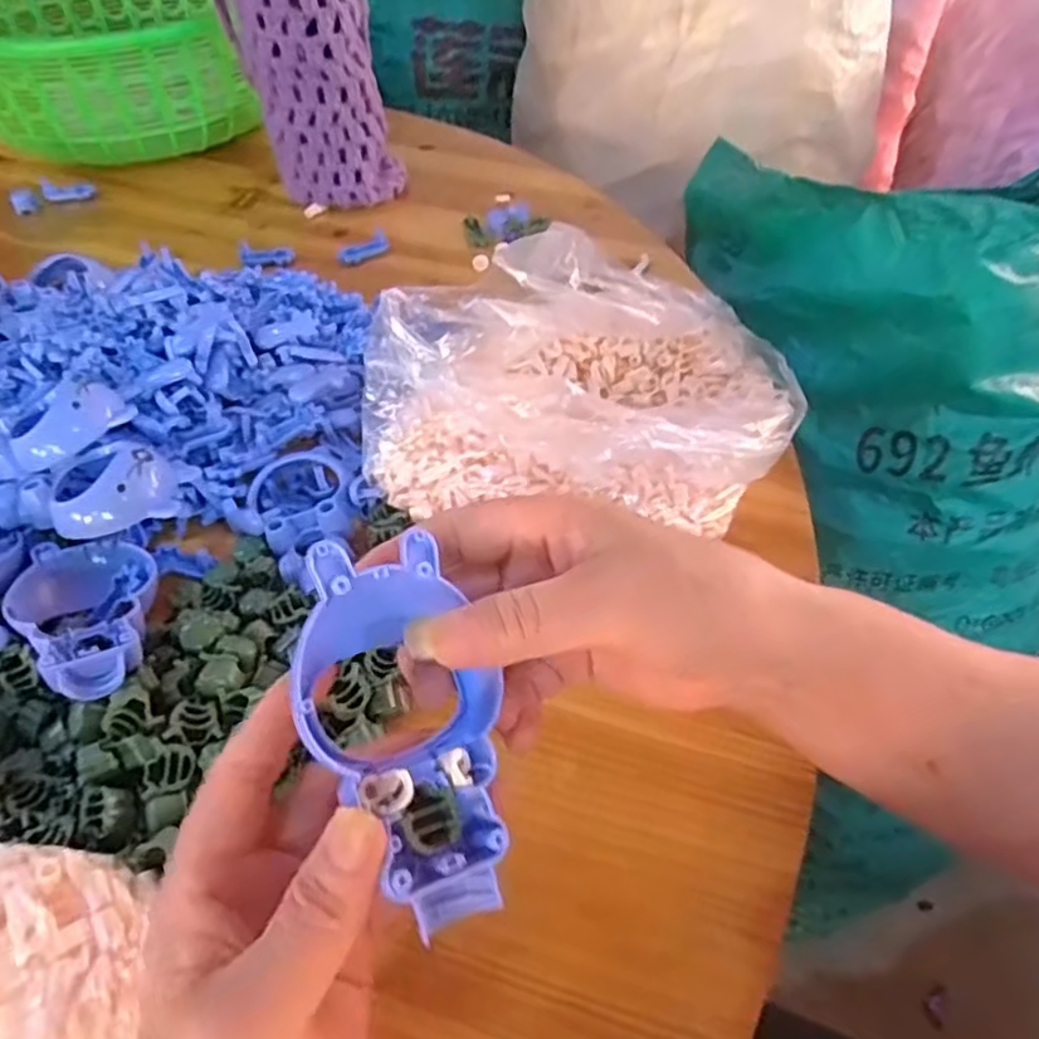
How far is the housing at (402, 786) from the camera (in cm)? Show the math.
Endpoints: (319, 543), (501, 908)
Physical size ≈ 11.3 cm
Apparent size = √((501 - 319)² + (908 - 543)²) = 408 px
Focal length ≈ 770 px
Depth = focal length × physical size / apparent size = 770 × 11.3 / 408 = 21.3 cm
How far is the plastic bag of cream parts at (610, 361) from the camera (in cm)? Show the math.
Endpoints: (361, 400), (806, 400)
Physical size ≈ 23.7 cm
Apparent size = 806 - 361 = 445 px
Depth = focal length × physical size / apparent size = 770 × 23.7 / 445 = 41.0 cm
